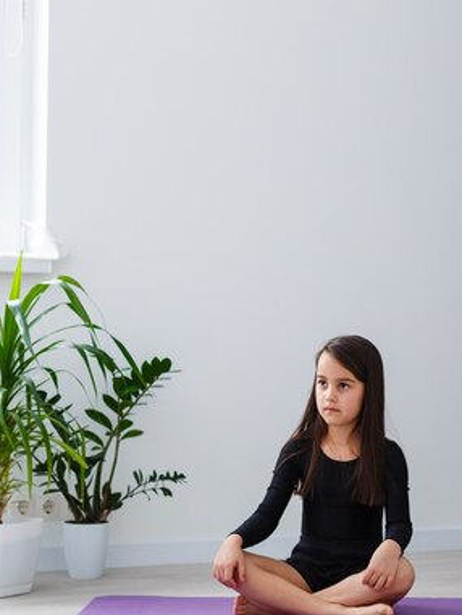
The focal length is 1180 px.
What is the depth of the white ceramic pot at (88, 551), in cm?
299.0
